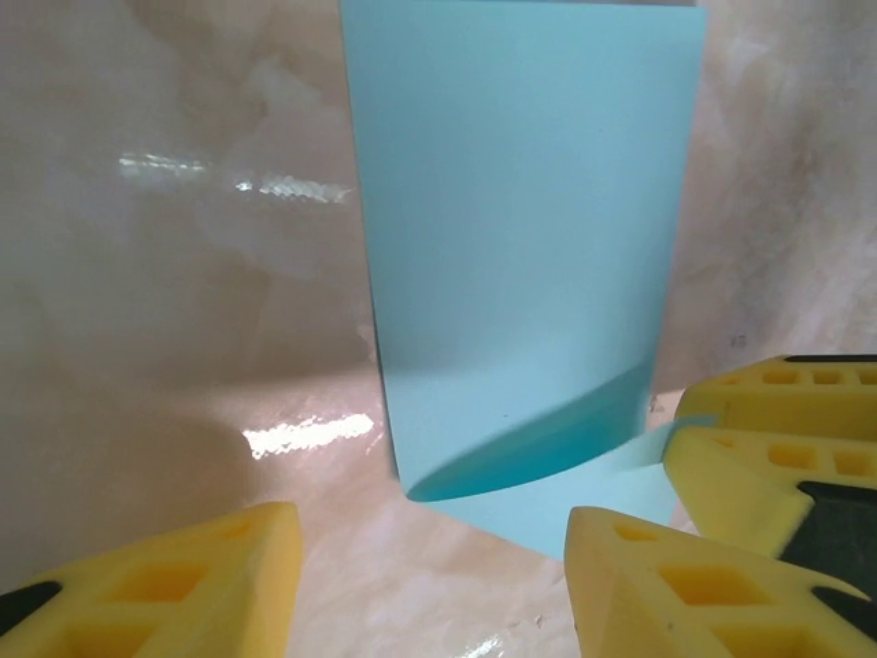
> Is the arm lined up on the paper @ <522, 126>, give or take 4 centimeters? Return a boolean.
false
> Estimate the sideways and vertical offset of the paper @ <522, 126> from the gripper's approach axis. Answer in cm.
1.8 right, 6.2 up
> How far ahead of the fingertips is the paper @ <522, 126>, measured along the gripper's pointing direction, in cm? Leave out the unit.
4.8
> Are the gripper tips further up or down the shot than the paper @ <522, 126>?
down
